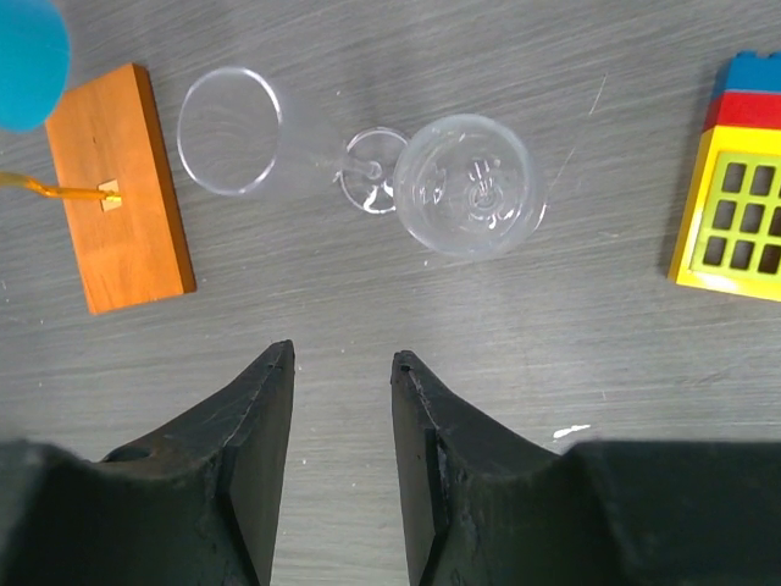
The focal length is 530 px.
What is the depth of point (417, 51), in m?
0.396
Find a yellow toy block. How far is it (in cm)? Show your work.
Pixel: (766, 171)
Opposite edges: (737, 293), (776, 130)
Size in pixels = sqrt((776 - 737)^2 + (293 - 130)^2) = 168 px
Actual size: about 9.5 cm
Depth = focal length * actual size / size in pixels = 530 * 9.5 / 168 = 30.0 cm
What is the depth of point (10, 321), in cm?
59.5
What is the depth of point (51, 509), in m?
0.034
